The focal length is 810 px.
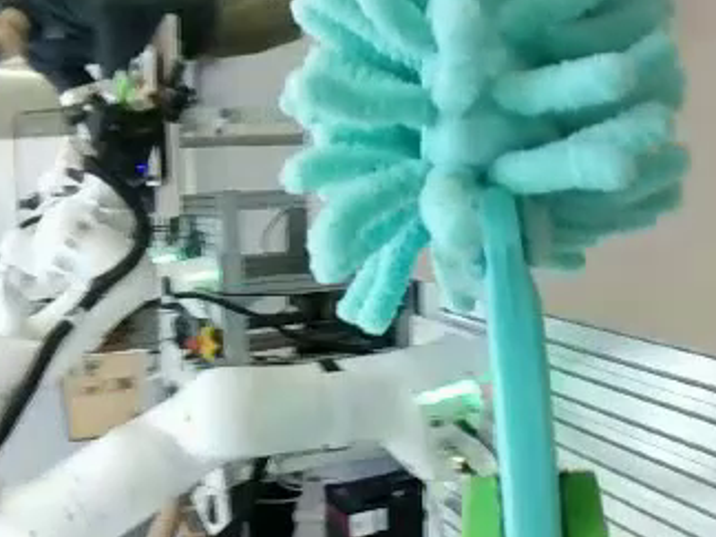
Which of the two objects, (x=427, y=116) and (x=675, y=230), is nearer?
(x=427, y=116)

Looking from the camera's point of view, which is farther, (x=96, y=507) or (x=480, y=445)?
(x=480, y=445)

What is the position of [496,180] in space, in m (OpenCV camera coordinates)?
(0.024, -0.016, 0.140)

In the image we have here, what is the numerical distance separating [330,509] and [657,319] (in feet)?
6.180

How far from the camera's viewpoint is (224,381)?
0.864m

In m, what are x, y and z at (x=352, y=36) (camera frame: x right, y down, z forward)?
(-0.002, -0.045, 0.152)

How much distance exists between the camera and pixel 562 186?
136 millimetres

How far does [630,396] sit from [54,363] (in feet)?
2.211

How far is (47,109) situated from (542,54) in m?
6.184

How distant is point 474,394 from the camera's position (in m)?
0.970

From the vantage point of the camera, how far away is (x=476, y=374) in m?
0.989

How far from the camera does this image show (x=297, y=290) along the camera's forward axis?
7.698ft

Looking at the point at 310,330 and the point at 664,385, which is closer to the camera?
the point at 664,385

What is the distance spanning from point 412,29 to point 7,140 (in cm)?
616.2

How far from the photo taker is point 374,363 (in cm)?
99.2

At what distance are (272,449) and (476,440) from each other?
259 millimetres

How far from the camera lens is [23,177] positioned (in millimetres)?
5686

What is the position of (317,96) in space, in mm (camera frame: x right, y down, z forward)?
(-8, -32, 149)

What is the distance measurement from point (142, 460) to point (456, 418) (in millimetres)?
382

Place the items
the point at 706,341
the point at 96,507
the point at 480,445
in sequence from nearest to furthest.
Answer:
the point at 706,341 < the point at 96,507 < the point at 480,445

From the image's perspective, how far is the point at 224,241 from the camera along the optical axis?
247.4 centimetres

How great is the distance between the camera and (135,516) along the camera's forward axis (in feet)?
2.770

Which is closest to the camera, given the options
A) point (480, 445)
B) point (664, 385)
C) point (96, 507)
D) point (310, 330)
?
point (664, 385)
